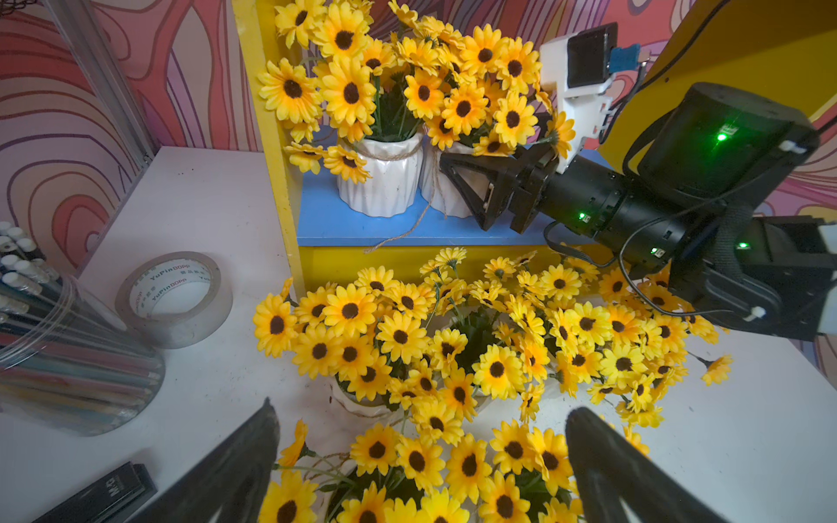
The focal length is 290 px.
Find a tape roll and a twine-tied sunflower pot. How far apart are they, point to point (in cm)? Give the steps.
Tape roll: at (175, 295), depth ≈ 36.9 cm
Twine-tied sunflower pot: at (382, 197), depth ≈ 29.4 cm
Gap in the image plane ≈ 29.0 cm
Depth gap = 36.9 − 29.4 = 7.5 cm
Total distance = √(gap in the image plane² + depth gap²) = √(29.0² + 7.5²) = 30.0 cm
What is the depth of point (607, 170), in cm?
25.1
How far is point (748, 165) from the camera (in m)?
0.18
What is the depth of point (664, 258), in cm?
23.5
